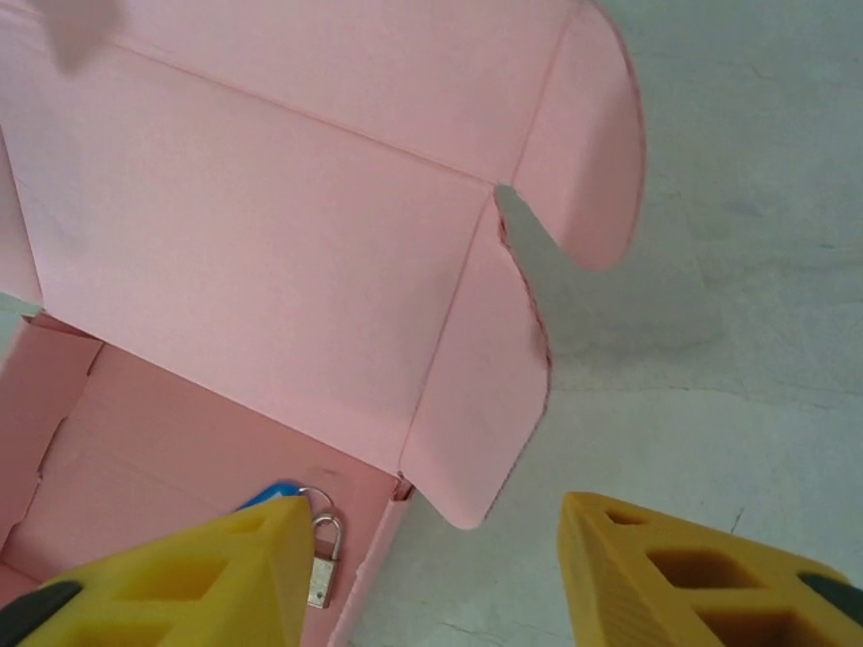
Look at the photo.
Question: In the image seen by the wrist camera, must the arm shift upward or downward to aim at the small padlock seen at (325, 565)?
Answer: down

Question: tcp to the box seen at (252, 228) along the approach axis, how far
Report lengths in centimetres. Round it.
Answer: 7 cm

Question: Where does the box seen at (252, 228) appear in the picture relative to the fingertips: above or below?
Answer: above

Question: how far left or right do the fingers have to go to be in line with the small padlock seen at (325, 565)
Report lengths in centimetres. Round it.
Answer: 4 cm to the left

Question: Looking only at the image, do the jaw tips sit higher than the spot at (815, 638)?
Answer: yes

